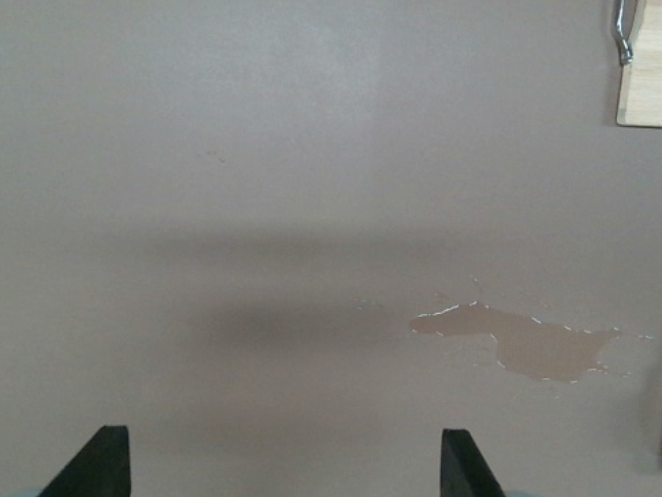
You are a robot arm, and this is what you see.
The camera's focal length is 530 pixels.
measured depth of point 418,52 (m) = 0.53
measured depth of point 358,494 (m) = 0.63
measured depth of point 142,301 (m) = 0.57
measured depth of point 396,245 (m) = 0.57
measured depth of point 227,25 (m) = 0.51
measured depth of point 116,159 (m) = 0.53
